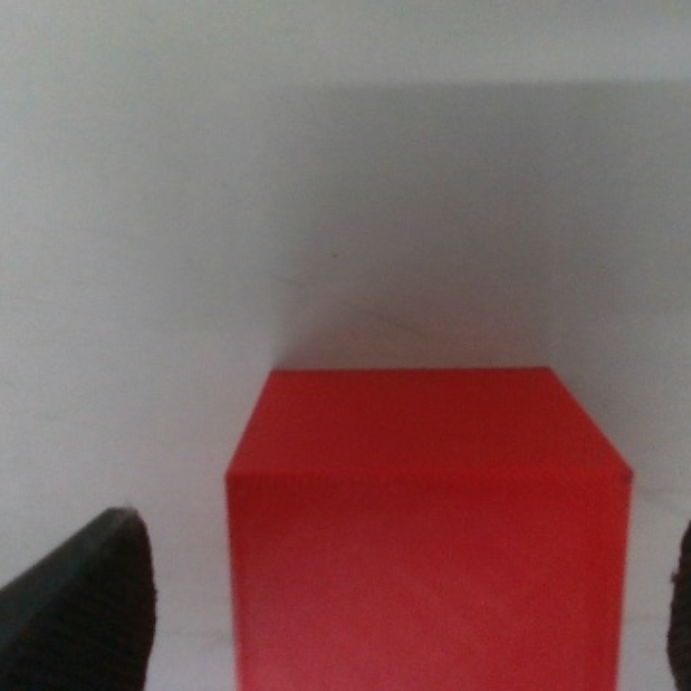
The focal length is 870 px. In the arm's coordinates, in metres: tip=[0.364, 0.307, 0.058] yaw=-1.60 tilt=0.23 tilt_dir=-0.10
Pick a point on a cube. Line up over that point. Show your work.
Cube: pixel (423, 523)
Spot straight below the gripper: (405, 584)
Offset right in the image ≈ 0.002 m
Offset up in the image ≈ 0.013 m
Image right, in the arm's axes = (cos(yaw), sin(yaw)) = (cos(-1.60), sin(-1.60)) = (-0.029, -1.000)
Image up, in the arm's axes = (-sin(yaw), cos(yaw)) = (1.000, -0.029)
Move = offset right × image right + offset up × image up = 0.002 × (-0.029, -1.000) + 0.013 × (1.000, -0.029) = (0.013, -0.002) m
Target = tip + move = (0.364, 0.307) + (0.013, -0.002) = (0.377, 0.305) m
Distance to move = √(0.013² + (-0.002)²) = 0.013 m
Lined up before moving (within 0.02 m)? 0.013 < 0.02, so yes
